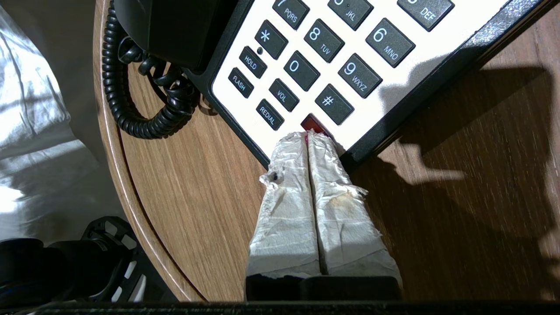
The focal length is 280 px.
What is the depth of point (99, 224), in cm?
51.5
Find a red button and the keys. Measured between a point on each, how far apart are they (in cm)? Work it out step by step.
Red button: at (312, 124), depth ~ 12.5 cm
Keys: at (326, 41), depth ~ 11.0 cm
Gap in the image plane ~ 3.1 cm
Depth gap = 12.5 - 11.0 = 1.5 cm
Total distance = sqrt(gap in the image plane**2 + depth gap**2) = sqrt(3.1**2 + 1.5**2) = 3.4 cm
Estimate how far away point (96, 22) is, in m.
0.229
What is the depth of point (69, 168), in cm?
45.2
